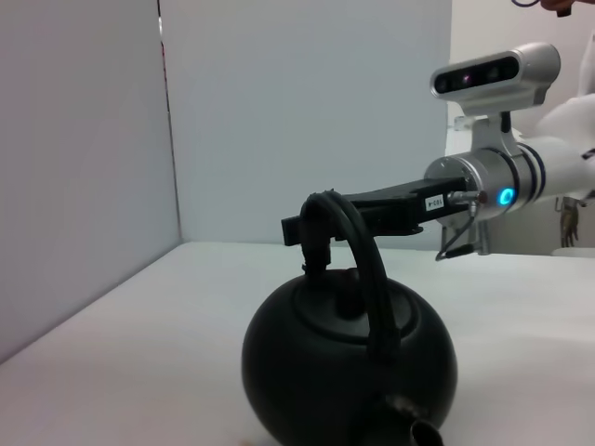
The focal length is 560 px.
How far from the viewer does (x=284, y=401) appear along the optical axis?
0.32m

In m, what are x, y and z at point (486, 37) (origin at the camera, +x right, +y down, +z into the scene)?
(0.872, -0.839, 2.553)

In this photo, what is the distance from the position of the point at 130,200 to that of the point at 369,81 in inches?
14.05

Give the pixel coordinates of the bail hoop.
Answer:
(358, 246)

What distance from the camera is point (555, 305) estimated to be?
1.971 ft

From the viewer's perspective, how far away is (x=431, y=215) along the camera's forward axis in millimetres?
389

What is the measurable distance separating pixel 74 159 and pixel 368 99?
1.268 ft

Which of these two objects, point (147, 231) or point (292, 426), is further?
point (147, 231)

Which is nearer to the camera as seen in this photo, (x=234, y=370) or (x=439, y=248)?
(x=234, y=370)

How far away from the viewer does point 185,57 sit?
0.82m

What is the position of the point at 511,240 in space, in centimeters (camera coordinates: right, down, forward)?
(75.1, 5.1, 194.4)

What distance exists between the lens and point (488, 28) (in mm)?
2541

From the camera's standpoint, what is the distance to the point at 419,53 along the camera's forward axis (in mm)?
744

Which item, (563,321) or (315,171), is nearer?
(563,321)

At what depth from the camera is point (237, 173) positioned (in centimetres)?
85.1

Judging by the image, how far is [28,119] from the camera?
56.4 cm

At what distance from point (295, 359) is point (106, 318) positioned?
1.208 feet

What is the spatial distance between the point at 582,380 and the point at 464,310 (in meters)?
0.15
